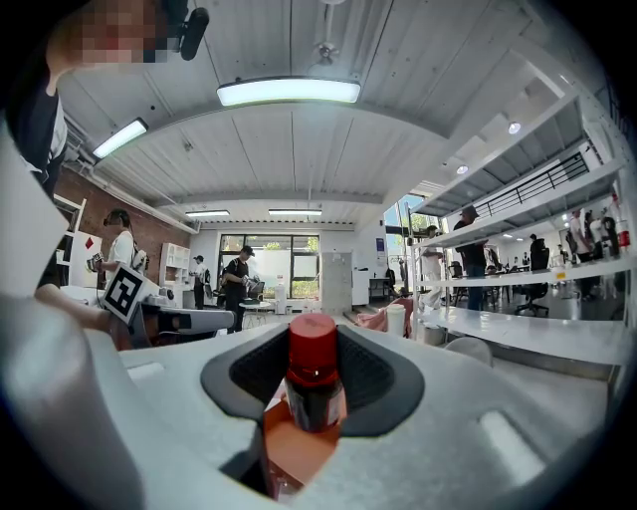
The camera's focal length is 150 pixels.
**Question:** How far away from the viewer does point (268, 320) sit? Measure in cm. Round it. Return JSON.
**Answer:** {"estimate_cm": 356}

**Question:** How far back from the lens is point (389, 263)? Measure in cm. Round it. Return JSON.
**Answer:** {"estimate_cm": 503}

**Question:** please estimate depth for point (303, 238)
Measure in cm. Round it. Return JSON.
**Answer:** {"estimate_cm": 497}

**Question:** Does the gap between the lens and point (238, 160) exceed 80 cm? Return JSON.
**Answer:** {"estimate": true}

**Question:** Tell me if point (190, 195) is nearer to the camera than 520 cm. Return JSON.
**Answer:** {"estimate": true}

